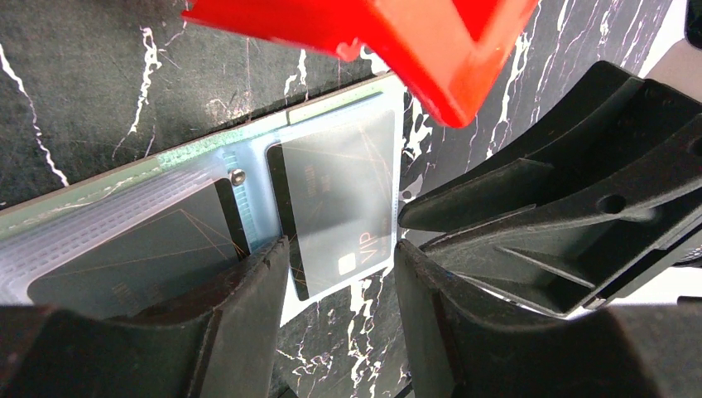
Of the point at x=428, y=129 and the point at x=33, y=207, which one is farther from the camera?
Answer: point at x=428, y=129
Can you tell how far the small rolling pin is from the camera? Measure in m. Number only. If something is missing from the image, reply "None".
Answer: None
